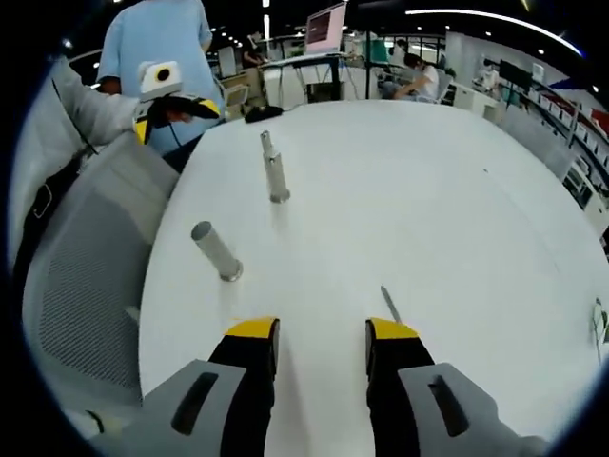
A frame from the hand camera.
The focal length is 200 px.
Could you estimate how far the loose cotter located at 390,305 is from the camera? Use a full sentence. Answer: Along the camera's viewing axis, the loose cotter located at 390,305 is 15.6 cm out.
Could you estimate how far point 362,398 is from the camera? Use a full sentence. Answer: Along the camera's viewing axis, point 362,398 is 10.9 cm out.
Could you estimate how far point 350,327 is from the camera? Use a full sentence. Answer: Along the camera's viewing axis, point 350,327 is 14.7 cm out.
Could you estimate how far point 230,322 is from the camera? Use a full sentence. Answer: Along the camera's viewing axis, point 230,322 is 15.5 cm out.
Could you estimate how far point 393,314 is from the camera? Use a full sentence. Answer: Along the camera's viewing axis, point 393,314 is 15.1 cm out.
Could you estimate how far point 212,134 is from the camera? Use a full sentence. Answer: Along the camera's viewing axis, point 212,134 is 46.8 cm out.
